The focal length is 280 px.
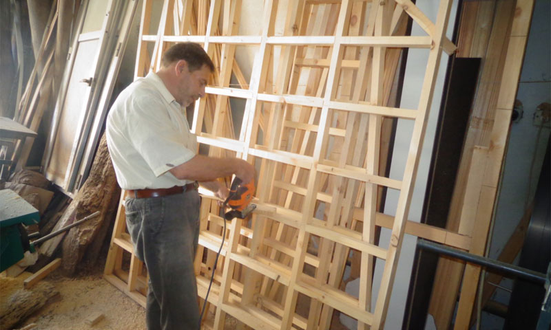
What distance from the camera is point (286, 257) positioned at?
2223 mm

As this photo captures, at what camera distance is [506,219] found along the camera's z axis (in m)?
2.09

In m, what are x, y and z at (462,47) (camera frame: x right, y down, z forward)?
(1.19, -0.75, 1.79)

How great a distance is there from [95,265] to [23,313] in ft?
2.39

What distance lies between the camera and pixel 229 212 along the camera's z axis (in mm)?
1697

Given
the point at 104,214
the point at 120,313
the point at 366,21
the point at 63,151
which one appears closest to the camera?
the point at 366,21

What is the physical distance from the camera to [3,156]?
388 cm

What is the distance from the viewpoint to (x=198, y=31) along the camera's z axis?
2314 mm

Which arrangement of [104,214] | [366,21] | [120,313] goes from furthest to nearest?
[104,214]
[120,313]
[366,21]

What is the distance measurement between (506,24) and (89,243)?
12.0 feet

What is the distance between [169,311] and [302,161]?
1.15 meters

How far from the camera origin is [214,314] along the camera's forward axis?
237 cm

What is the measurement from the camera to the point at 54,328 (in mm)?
2088

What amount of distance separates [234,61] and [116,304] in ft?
7.66

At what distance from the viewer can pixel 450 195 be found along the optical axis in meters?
1.83

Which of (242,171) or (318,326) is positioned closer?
(242,171)

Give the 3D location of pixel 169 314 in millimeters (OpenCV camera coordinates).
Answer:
(-602, 853, 1606)

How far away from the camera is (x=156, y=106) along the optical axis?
1383 millimetres

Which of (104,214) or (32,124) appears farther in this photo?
(32,124)

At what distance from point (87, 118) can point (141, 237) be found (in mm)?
2346

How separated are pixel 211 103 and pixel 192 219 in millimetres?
1342

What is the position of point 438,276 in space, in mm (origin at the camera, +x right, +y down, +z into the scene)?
(1125, 773, 1949)
